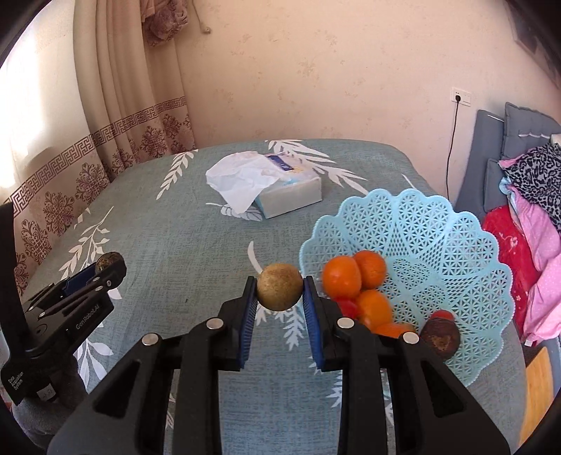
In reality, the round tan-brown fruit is 2.5 cm wide.
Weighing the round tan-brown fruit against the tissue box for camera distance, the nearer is the round tan-brown fruit.
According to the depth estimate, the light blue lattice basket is 20.8 cm from the camera.
